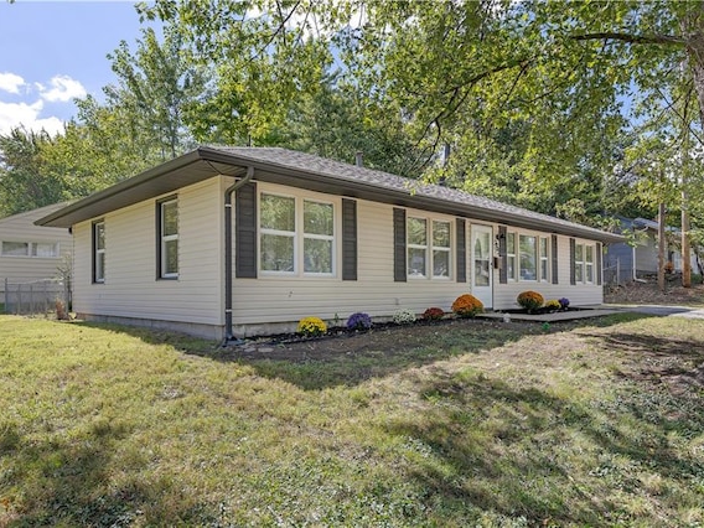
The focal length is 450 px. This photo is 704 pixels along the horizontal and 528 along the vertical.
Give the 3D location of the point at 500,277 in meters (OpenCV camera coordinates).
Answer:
(3.94, 0.35, 12.04)

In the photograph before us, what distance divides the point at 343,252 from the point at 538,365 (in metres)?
4.12

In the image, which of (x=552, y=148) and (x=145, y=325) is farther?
(x=145, y=325)

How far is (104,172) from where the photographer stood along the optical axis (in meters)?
22.1

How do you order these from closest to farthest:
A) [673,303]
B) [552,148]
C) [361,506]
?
[361,506], [552,148], [673,303]

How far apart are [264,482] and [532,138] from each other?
638 cm

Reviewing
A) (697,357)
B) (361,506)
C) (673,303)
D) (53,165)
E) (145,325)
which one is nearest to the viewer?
(361,506)

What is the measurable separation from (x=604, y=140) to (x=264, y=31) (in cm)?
564

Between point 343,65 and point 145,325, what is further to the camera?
point 145,325

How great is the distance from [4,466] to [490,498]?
9.66 ft

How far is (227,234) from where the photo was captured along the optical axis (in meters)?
6.71

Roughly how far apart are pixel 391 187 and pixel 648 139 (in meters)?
5.58

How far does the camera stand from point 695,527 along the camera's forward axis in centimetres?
238

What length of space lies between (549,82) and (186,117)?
1499 cm

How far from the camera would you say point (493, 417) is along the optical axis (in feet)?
12.3

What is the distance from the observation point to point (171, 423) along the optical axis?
11.2 ft

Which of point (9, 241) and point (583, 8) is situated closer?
point (583, 8)

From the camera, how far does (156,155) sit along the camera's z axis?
21916 millimetres

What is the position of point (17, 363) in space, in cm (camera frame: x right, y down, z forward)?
(-376, 112, 511)

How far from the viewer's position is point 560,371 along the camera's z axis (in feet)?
16.9

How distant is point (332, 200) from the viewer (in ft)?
27.4

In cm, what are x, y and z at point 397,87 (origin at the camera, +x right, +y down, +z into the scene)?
(63, -248, 635)

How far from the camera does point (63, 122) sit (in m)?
28.3
